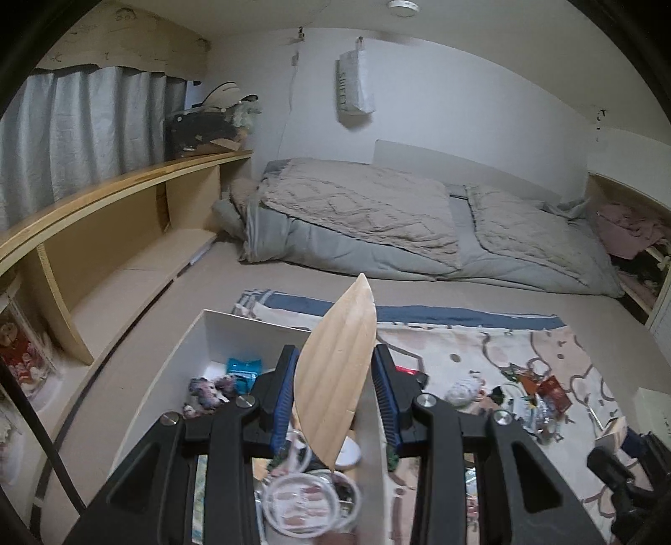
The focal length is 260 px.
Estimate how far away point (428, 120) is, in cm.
91.5
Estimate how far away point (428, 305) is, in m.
0.69
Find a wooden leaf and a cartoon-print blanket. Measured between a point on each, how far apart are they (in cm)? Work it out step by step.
Wooden leaf: pixel (334, 360), depth ≈ 11.2 cm
Cartoon-print blanket: pixel (451, 351), depth ≈ 50.0 cm
Difference across the image ≈ 27.2 cm
Depth difference = 50.0 − 11.2 = 38.8 cm
Straight-line distance = √(difference across the image² + depth difference²) = √(27.2² + 38.8²) = 47.4 cm
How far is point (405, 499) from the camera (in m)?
0.25
